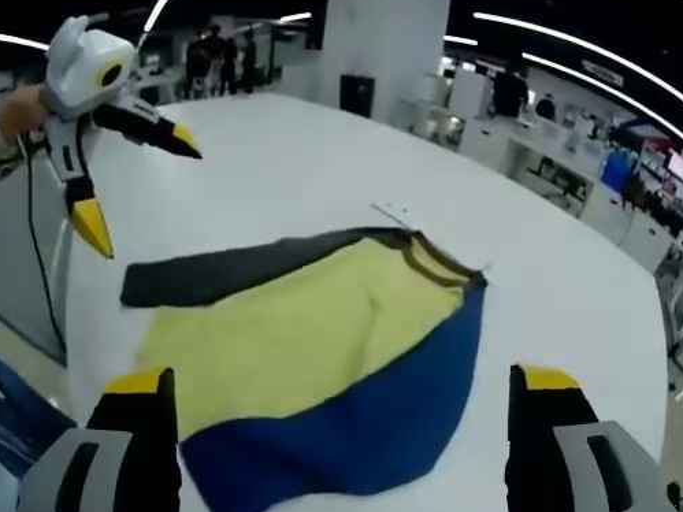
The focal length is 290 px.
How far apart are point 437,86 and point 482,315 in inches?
99.84

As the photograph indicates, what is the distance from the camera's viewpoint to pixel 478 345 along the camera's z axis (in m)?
0.30

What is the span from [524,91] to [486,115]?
6.571 ft

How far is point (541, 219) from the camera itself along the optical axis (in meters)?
0.65

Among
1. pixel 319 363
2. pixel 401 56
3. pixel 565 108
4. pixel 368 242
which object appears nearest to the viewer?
pixel 319 363

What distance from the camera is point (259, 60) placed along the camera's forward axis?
454.8 centimetres

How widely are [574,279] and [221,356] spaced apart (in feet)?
2.05

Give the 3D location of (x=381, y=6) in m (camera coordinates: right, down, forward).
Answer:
(0.415, -2.575, 2.153)

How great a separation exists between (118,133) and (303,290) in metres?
1.26

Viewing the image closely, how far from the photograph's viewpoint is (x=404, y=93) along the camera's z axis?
2.71 m

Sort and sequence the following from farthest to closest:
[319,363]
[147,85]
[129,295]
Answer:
[147,85], [129,295], [319,363]

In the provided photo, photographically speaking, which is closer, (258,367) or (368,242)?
(258,367)

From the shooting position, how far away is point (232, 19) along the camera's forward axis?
3879mm

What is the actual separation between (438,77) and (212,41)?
14.279 feet

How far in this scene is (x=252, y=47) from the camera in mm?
4342

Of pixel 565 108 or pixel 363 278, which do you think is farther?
pixel 565 108

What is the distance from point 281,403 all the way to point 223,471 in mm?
87

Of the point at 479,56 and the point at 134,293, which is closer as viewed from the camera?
the point at 134,293

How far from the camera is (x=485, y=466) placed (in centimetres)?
19.8

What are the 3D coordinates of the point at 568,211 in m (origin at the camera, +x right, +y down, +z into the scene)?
(2.746, -0.506, 2.688)

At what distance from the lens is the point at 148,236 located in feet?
1.35

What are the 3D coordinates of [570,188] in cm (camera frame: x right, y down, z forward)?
(337.1, -95.8, 321.2)

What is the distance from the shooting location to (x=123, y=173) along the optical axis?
1.953ft
